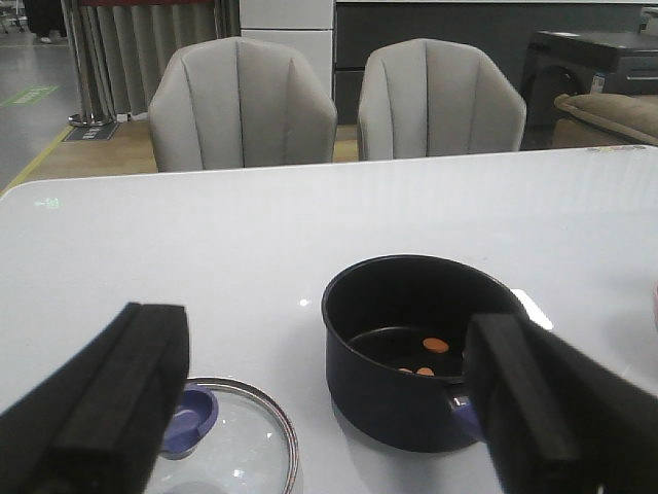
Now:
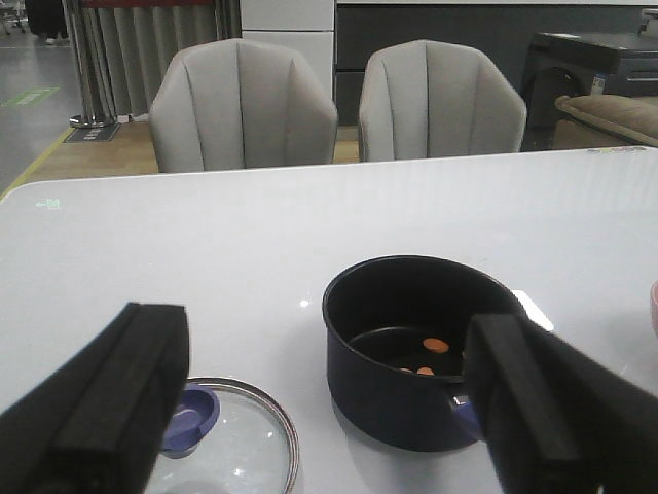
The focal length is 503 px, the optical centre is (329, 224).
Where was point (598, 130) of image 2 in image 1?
[599, 129]
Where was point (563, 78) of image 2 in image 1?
[563, 77]
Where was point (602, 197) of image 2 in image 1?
[602, 196]
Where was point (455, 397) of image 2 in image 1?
[456, 398]
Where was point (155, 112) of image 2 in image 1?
[154, 111]
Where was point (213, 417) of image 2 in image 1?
[212, 418]
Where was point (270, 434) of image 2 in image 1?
[269, 435]
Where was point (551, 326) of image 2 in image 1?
[551, 326]
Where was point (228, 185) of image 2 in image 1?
[227, 184]
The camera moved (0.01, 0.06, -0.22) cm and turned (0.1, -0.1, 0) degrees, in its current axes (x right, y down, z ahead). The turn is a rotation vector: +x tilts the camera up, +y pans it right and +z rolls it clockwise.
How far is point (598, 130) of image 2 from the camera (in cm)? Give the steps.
Same point in image 1: (599, 129)
Lens distortion: small
Without the rotation = (599, 129) rotated by (-0.1, 0.1, 0) degrees = (600, 130)
Parallax in x = 600 - 598 = 2 px, too small to triangulate
Depth by eye ~ 173.3 cm
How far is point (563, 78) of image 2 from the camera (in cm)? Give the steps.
Same point in image 1: (563, 77)
Lens distortion: small
Without the rotation = (563, 77) rotated by (-0.1, 0.1, 0) degrees = (564, 78)
Parallax in x = 564 - 563 = 1 px, too small to triangulate
Depth by eye ~ 215.9 cm
